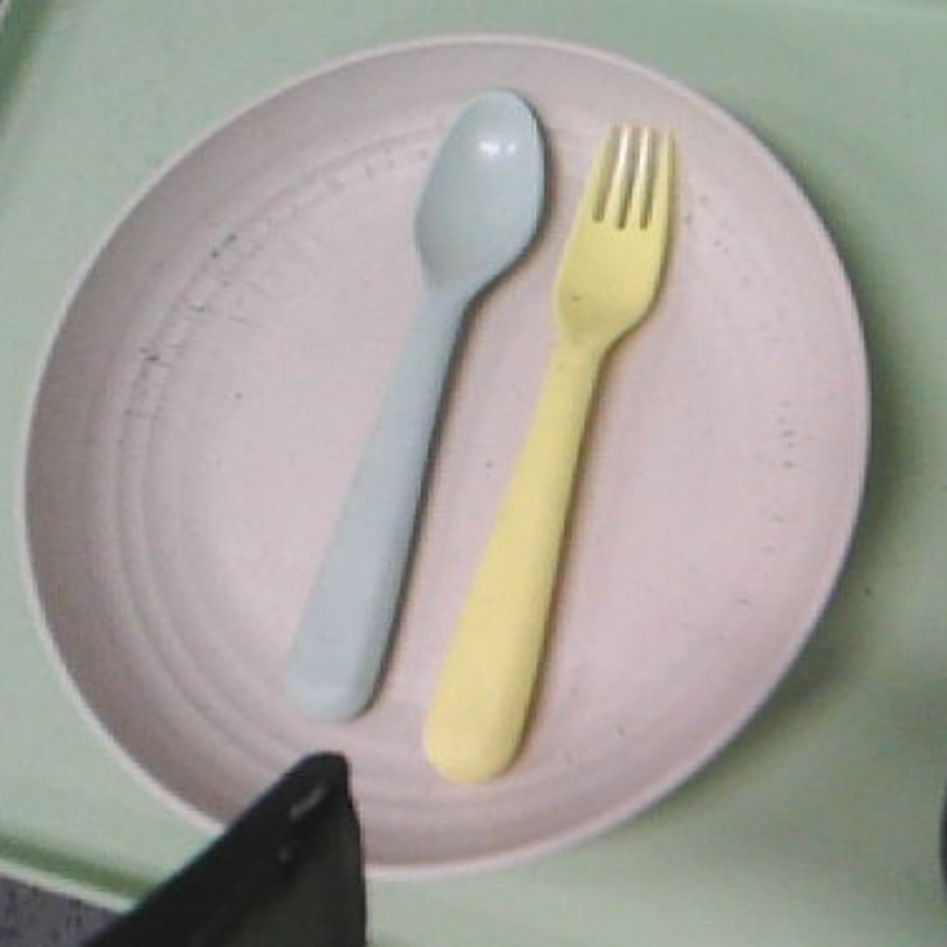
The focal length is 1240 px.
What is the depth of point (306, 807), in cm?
10.0
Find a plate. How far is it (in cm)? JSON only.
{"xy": [225, 346], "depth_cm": 32.8}
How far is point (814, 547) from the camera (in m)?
0.271
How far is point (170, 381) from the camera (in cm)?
32.6
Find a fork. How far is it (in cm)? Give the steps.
Location: (610, 270)
Edge pixels: (461, 783), (652, 130)
Size in pixels = √((652 - 461)² + (783 - 130)²) = 680 px
True size ≈ 16.4 cm
Distance = focal length · true size / size in pixels = 1240 · 16.4 / 680 = 29.9 cm
